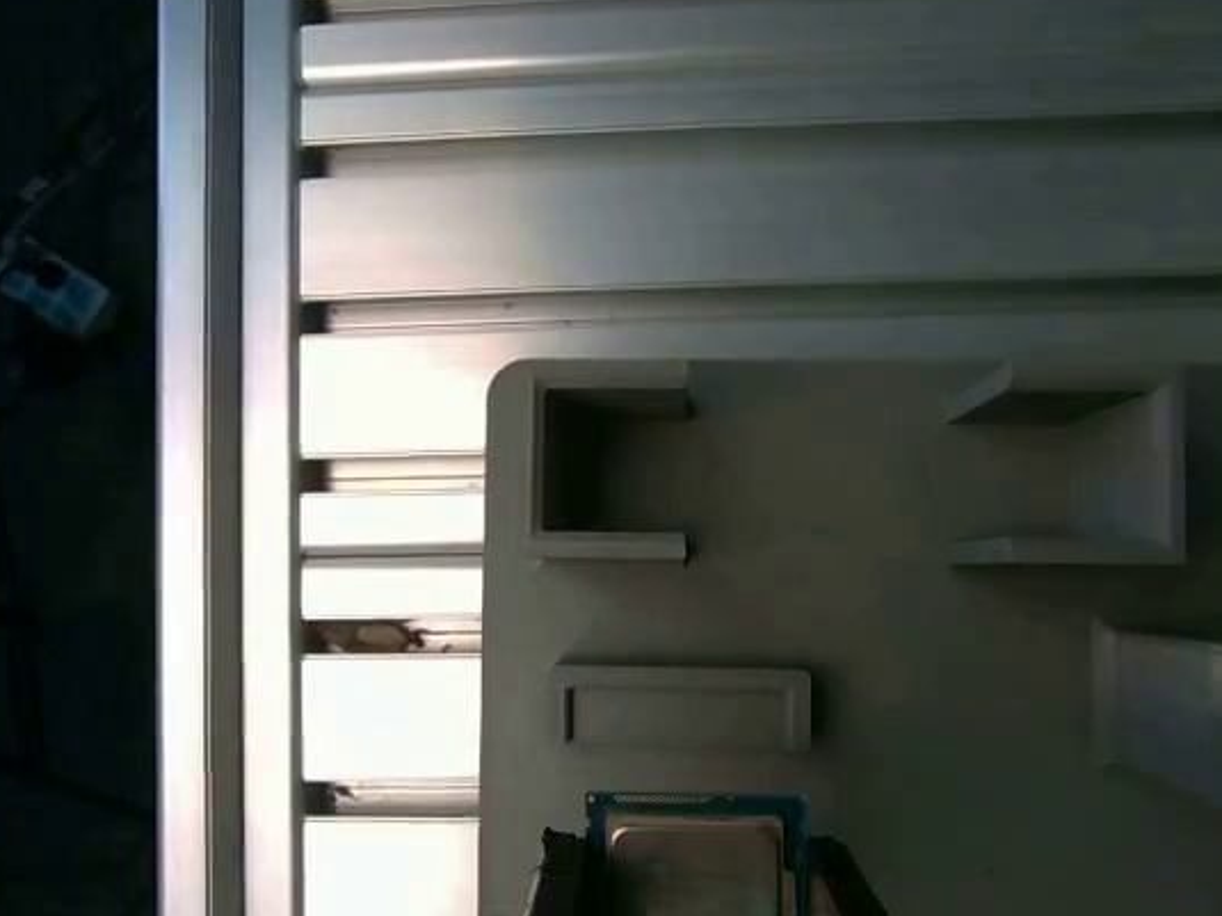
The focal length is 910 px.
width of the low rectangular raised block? ~19 mm
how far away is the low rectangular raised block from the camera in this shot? ~202 mm
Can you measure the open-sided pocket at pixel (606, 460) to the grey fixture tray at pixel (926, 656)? ~87 mm
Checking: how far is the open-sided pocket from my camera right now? ~212 mm
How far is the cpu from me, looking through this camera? ~148 mm
